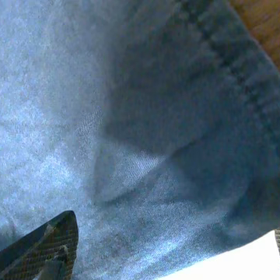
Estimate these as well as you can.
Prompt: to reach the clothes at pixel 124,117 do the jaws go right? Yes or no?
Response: No

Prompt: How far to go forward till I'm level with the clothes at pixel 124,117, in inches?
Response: Roughly 1.0 in

